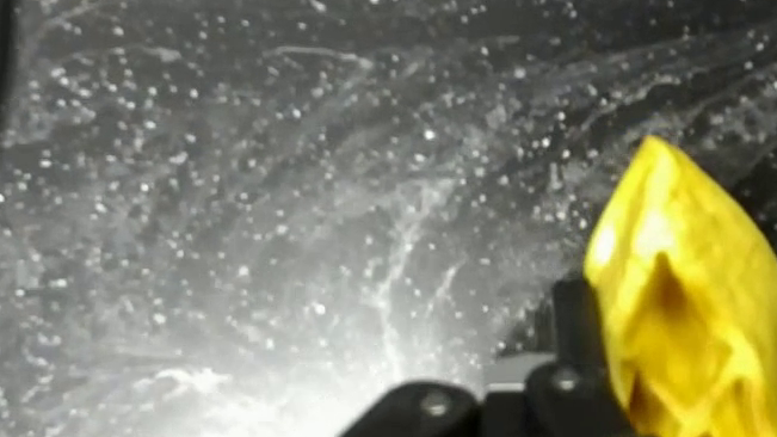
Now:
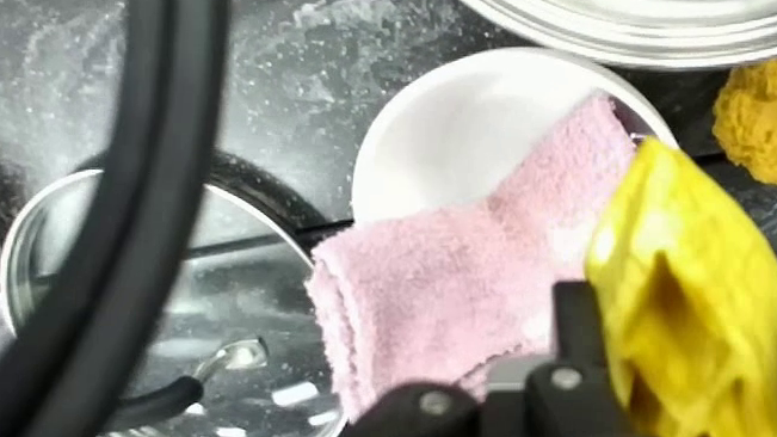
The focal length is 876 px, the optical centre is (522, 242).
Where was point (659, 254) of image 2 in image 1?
moved
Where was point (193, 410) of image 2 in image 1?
out of view
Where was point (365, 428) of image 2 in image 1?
on the gripper
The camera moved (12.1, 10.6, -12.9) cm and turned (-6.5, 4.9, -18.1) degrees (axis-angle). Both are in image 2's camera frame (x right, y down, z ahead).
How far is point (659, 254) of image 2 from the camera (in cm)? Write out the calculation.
In image 1: it moved, so can't triangulate
Depth ≈ 15.8 cm
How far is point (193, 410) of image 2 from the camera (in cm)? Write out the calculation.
In image 1: out of view, so can't triangulate
Depth ≈ 43.0 cm
